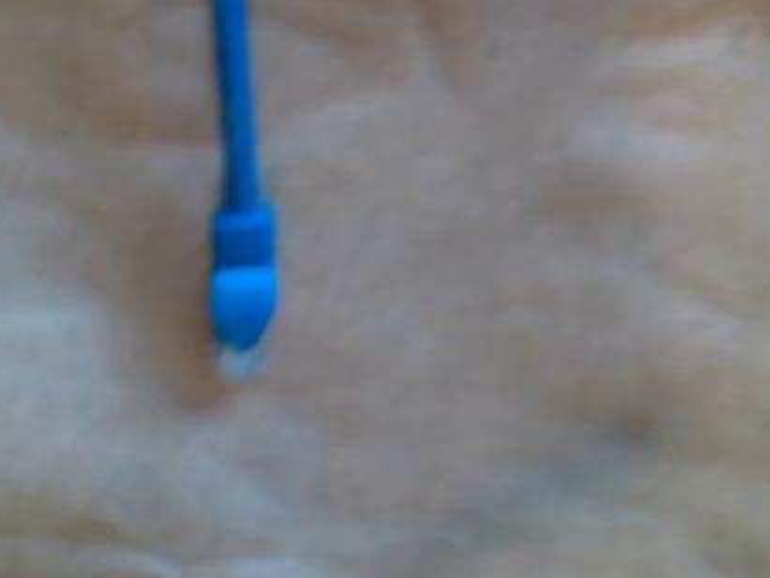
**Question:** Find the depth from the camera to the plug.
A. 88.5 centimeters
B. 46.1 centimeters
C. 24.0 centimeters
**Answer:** C. 24.0 centimeters

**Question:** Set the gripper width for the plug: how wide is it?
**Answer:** 1.4 centimeters

